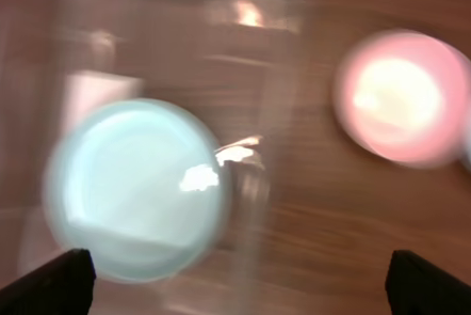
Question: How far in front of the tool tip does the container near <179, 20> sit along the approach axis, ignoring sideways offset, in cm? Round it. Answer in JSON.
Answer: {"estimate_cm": 34}

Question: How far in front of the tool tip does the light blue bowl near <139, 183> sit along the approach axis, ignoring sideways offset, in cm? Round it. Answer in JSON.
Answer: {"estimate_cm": 25}

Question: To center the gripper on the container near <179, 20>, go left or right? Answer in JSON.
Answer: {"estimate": "left"}

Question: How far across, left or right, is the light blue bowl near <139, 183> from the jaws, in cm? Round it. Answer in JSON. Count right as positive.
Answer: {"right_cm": -10}

